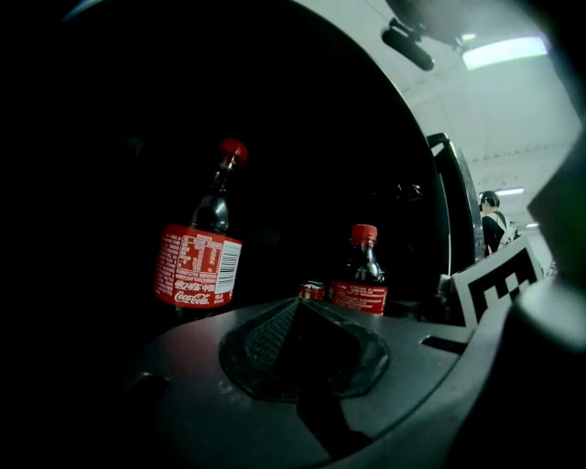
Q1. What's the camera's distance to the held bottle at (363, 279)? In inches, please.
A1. 4.9

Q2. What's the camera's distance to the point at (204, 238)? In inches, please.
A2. 3.0

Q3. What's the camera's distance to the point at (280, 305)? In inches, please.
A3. 3.7

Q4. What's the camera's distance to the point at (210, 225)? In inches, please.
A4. 3.2

